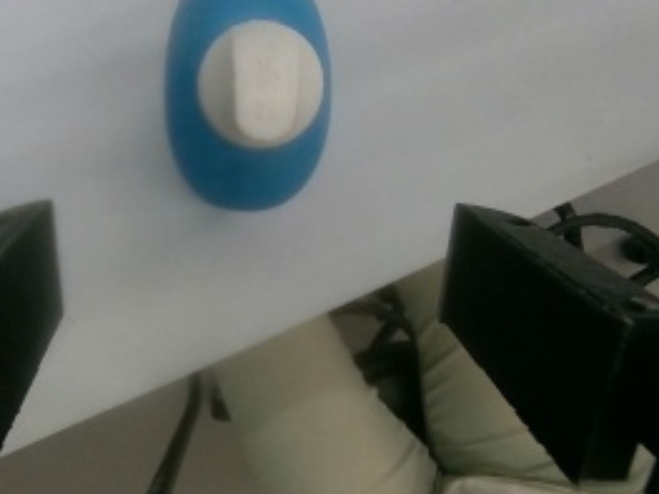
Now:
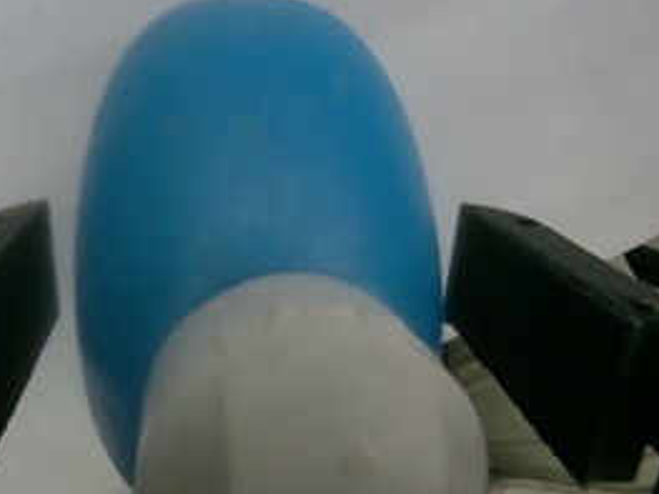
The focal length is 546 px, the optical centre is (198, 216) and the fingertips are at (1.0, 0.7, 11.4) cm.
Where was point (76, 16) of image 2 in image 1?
[140, 25]
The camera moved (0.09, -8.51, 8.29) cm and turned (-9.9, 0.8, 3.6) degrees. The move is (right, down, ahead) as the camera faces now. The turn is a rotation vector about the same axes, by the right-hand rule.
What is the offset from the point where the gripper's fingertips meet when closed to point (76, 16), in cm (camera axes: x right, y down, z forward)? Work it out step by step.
In image 1: (140, 25)
Lens distortion: small
With the camera's turn undone = (140, 25) rotated by (9.9, -0.8, -3.6) degrees = (111, -85)
Shift in y = -85 − 16 = -101 px
Pixels from centre = -85 − 216 = -301 px
Depth = (focal length × move down − pixels from centre × move ahead) / shift = (546 × (-8.51) − (-301) × 8.29) / (-101) = (-4646.46 − (-2495.29)) / (-101) = -2151.17 / (-101) = 21.3 cm
Right of the camera = (x − centre x) × depth / focal length = (76 − 198) × 21.3 / 546 = -4.8 cm
Down from the camera = (y − centre y) × depth / focal length = (16 − 216) × 21.3 / 546 = -7.8 cm
Offset = (right, down, depth) − fingertips = (-4.8, -7.8, 21.3) − (1.0, 0.7, 11.4) = (-5.8, -8.5, 9.9) cm
Would closing now pinch that exact spot? no
